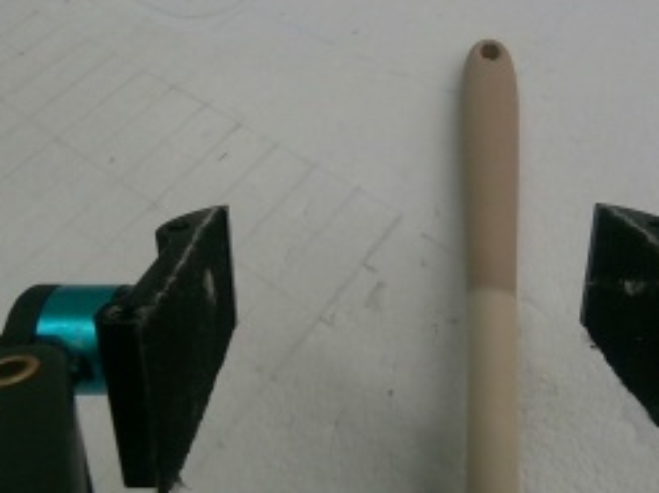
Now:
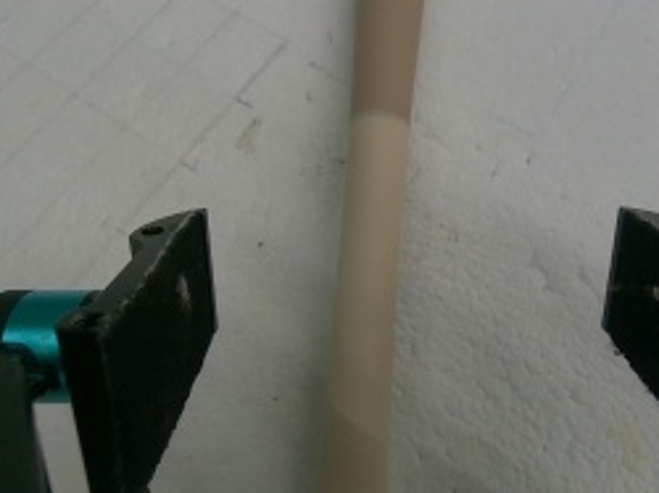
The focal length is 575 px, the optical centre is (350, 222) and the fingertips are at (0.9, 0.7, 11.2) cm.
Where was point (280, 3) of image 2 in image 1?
[395, 182]
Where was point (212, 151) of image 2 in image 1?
[345, 309]
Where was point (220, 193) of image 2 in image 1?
[353, 346]
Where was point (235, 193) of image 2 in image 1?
[367, 347]
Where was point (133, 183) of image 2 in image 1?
[280, 335]
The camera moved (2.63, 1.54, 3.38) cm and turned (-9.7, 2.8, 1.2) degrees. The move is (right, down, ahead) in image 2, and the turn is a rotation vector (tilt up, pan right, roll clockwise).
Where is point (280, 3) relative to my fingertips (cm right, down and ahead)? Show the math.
Same point in image 1: (395, 182)
Lens distortion: small
Corrected for the turn = (395, 182) rotated by (9.7, -2.8, -1.2) degrees = (366, 82)
Shift in x = 366 - 280 = 86 px
Pixels from centre = 366 - 350 = 16 px
Depth = (focal length * move right - pixels from centre * move ahead) / shift = (575 * 2.63 - 16 * 3.38) / 86 = (1512.25 - 54.08) / 86 = 1458.17 / 86 = 17.0 cm
Right of the camera = (x - centre x) * depth / focal length = (280 - 350) * 17.0 / 575 = -2.1 cm
Down from the camera = (y - centre y) * depth / focal length = (3 - 222) * 17.0 / 575 = -6.5 cm
From the fingertips = (right, down, depth) - fingertips = (-2.1, -6.5, 17.0) - (0.9, 0.7, 11.2) = (-3.0, -7.2, 5.8) cm
Between the fingers? no
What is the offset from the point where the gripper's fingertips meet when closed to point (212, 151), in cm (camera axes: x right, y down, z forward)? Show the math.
Same point in image 1: (345, 309)
Lens distortion: small
Corrected for the turn = (345, 309) rotated by (9.7, -2.8, -1.2) degrees = (318, 211)
Shift in x = 318 - 212 = 106 px
Pixels from centre = 318 - 350 = -32 px
Depth = (focal length * move right - pixels from centre * move ahead) / shift = (575 * 2.63 - (-32) * 3.38) / 106 = (1512.25 - (-108.16)) / 106 = 1620.41 / 106 = 15.3 cm
Right of the camera = (x - centre x) * depth / focal length = (212 - 350) * 15.3 / 575 = -3.7 cm
Down from the camera = (y - centre y) * depth / focal length = (151 - 222) * 15.3 / 575 = -1.9 cm
From the fingertips = (right, down, depth) - fingertips = (-3.7, -1.9, 15.3) - (0.9, 0.7, 11.2) = (-4.6, -2.6, 4.1) cm
Between the fingers? no
